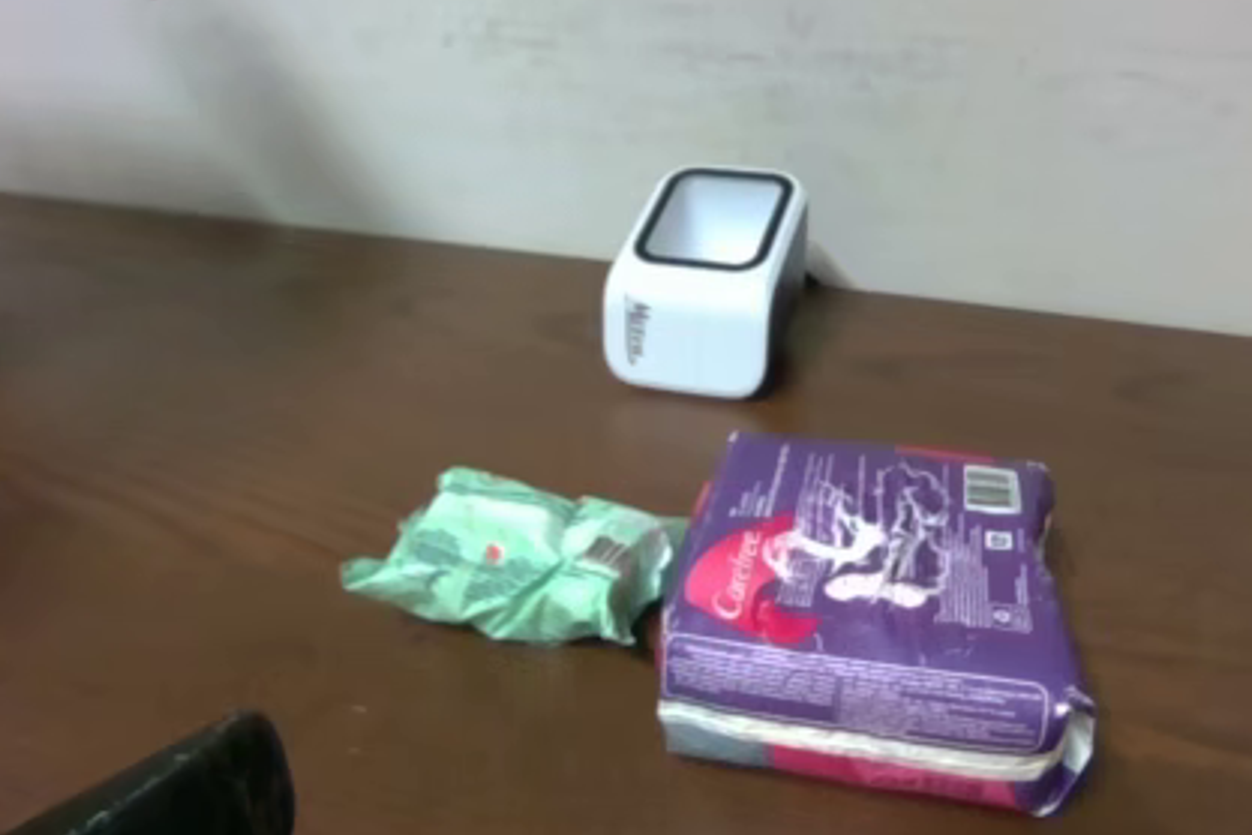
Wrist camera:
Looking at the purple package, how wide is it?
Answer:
approximately 114 millimeters
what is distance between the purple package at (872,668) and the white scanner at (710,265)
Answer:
approximately 272 millimeters
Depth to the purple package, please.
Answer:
approximately 268 millimeters
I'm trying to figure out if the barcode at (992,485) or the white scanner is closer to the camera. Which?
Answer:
the barcode
